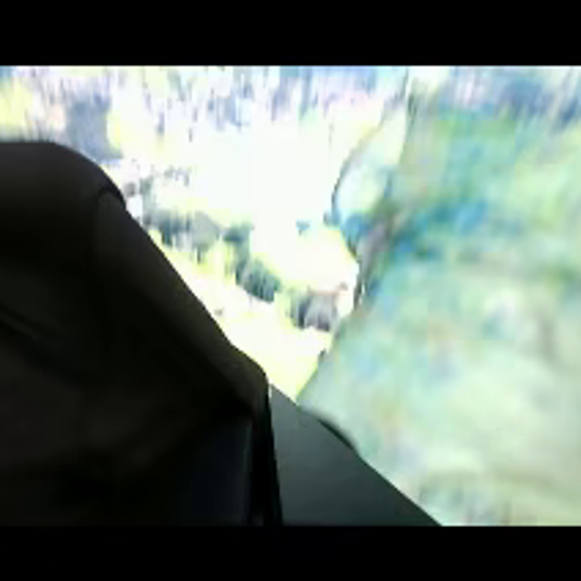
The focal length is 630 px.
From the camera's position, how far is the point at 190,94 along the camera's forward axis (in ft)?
1.809

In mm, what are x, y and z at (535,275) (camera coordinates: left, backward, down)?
(-199, -526, -12)

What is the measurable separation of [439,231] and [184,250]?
0.214m

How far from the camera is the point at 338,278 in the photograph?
536mm

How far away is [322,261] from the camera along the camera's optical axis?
537mm

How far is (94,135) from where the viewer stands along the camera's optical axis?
534 millimetres

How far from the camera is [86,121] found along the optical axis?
1.755 ft

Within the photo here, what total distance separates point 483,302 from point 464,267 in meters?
0.033

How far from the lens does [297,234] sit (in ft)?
1.765

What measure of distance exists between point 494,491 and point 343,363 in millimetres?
161

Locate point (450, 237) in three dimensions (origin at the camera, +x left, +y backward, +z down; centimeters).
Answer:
(-13.3, -53.6, -4.4)

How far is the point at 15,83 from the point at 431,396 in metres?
0.439

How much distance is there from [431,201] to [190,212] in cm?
20.3

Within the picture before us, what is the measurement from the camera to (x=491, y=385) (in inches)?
20.61

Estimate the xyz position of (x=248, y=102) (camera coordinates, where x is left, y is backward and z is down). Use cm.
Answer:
(3.7, -55.5, -16.3)

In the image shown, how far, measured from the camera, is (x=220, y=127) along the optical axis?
0.548 metres

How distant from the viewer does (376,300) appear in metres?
0.532
